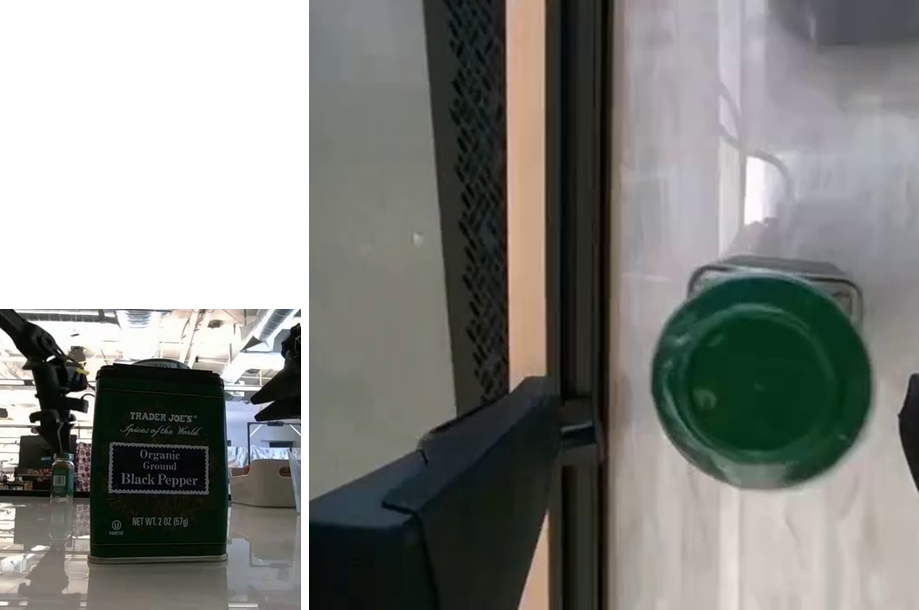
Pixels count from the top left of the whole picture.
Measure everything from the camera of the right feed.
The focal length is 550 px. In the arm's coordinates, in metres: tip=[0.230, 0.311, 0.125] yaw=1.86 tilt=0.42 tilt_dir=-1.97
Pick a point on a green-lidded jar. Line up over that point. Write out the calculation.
Green-lidded jar: at (762, 382)
Spot straight below the gripper: (738, 398)
Offset right in the image ≈ 0.005 m
Offset up in the image ≈ 0.004 m
Image right, in the arm's axes = (cos(yaw), sin(yaw)) = (cos(1.86), sin(1.86)) = (-0.285, 0.958)
Image up, in the arm's axes = (-sin(yaw), cos(yaw)) = (-0.958, -0.285)
Move = offset right · image right + offset up · image up = 0.005 · (-0.285, 0.958) + 0.004 · (-0.958, -0.285) = (-0.005, 0.004) m
Target = tip + move = (0.230, 0.311) + (-0.005, 0.004) = (0.225, 0.315) m
Distance to move = √((-0.005)² + 0.004²) = 0.006 m
Already lined up (within 0.02 m)? 0.006 < 0.02, so yes
